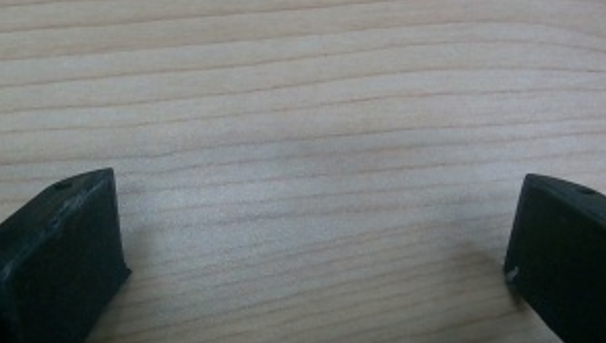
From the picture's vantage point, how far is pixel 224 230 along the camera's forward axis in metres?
0.10

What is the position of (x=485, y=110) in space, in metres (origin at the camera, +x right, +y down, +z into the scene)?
(0.049, -0.017, 0.126)

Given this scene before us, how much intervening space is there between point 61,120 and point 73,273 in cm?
6.1

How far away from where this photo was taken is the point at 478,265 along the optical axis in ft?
0.35

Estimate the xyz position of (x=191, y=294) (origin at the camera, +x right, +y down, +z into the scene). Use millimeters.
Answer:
(-25, 27, 98)

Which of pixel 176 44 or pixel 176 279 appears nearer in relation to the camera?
pixel 176 279

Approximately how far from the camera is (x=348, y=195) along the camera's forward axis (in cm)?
11.1

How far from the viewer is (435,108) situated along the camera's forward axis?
125 millimetres

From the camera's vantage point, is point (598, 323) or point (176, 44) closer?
point (598, 323)

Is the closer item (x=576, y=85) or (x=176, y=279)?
(x=176, y=279)

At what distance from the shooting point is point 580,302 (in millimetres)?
76

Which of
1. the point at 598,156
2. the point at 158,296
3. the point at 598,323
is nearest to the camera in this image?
the point at 598,323

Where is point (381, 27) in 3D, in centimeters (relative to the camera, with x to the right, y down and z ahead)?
(2.3, -4.3, 13.6)

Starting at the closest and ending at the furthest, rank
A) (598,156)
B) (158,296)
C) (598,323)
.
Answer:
(598,323) < (158,296) < (598,156)

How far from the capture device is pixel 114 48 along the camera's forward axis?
12.7 cm

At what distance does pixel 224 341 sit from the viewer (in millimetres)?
94

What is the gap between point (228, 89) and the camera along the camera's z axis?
12.3 centimetres

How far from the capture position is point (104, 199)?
7.9cm

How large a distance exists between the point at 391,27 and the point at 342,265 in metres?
0.07

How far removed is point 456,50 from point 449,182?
43 mm

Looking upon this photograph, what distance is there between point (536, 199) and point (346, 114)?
5.3 centimetres

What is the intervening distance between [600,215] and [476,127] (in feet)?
0.17

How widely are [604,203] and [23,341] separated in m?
0.09
